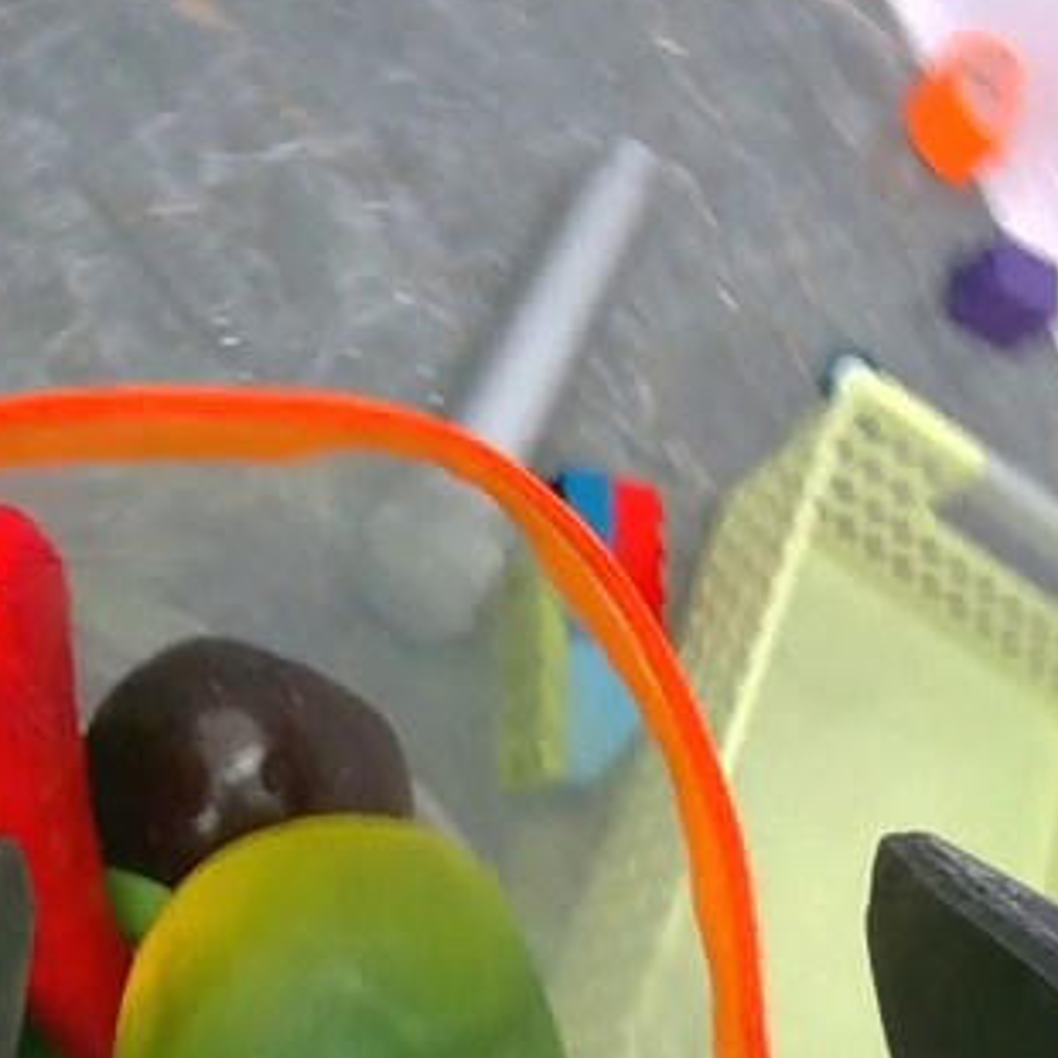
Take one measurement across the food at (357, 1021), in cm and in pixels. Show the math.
Physical size: about 6.7 cm
Edge pixels: (116, 1051), (542, 999)
Size in the image = sqrt((542 - 116)^2 + (1051 - 999)^2) = 429 px
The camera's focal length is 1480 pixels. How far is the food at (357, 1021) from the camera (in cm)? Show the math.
Depth = focal length * physical size / size in the image = 1480 * 6.7 / 429 = 23.1 cm
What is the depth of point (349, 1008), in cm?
22.1
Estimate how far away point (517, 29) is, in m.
0.600
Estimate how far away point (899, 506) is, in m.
0.552
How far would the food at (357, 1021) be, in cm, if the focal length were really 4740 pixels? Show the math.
Depth = focal length * physical size / size in the image = 4740 * 6.7 / 429 = 74.0 cm
